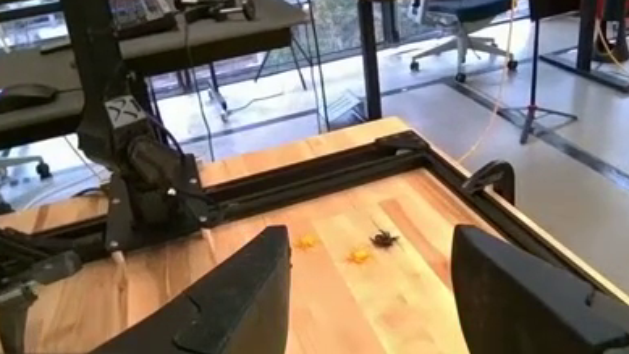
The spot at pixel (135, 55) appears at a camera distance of 971 mm.
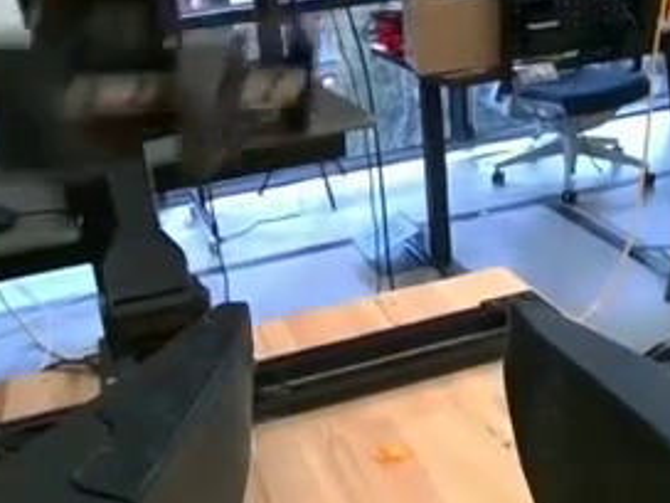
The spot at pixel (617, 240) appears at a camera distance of 3016 mm.
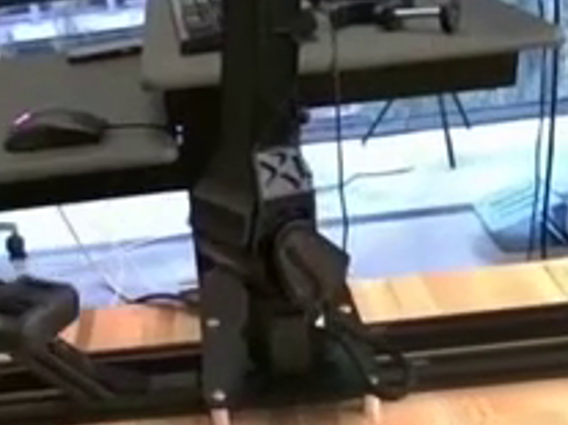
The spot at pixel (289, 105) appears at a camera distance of 594 mm.
